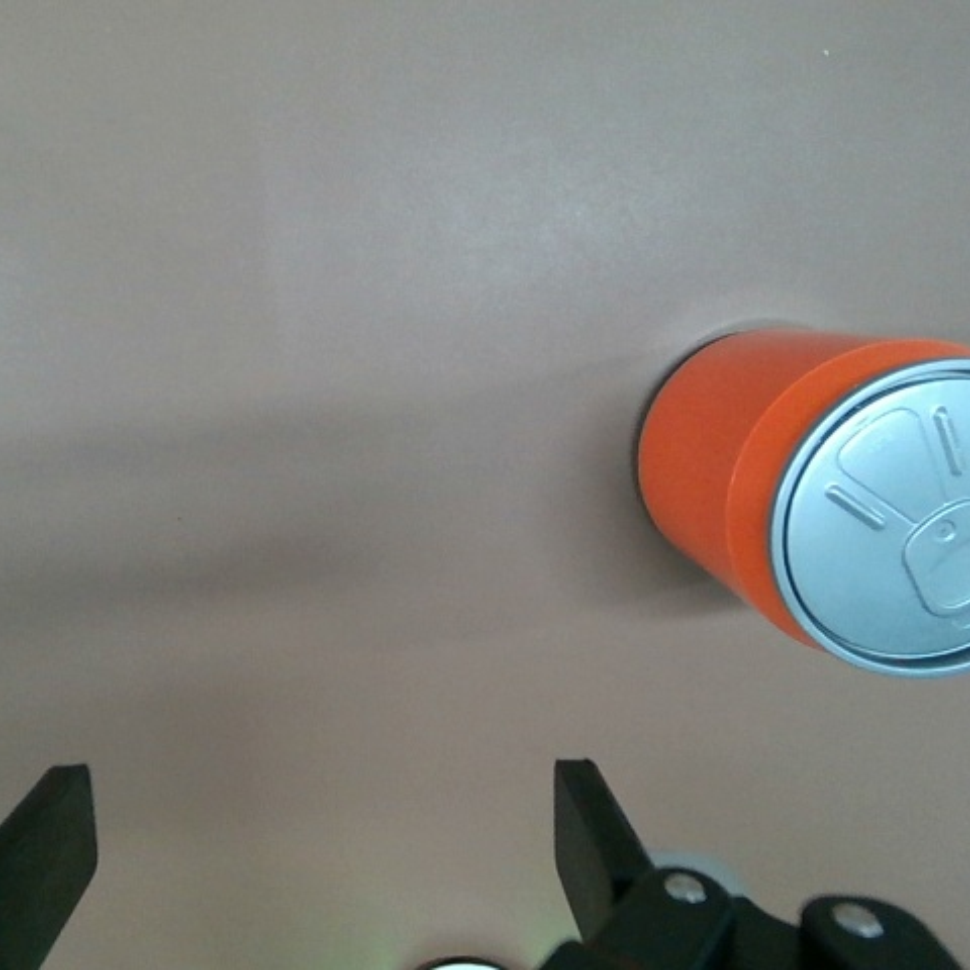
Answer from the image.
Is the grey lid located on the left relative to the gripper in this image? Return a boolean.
False
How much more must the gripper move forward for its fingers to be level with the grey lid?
228 millimeters.
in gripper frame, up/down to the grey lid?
Up 17 millimeters.
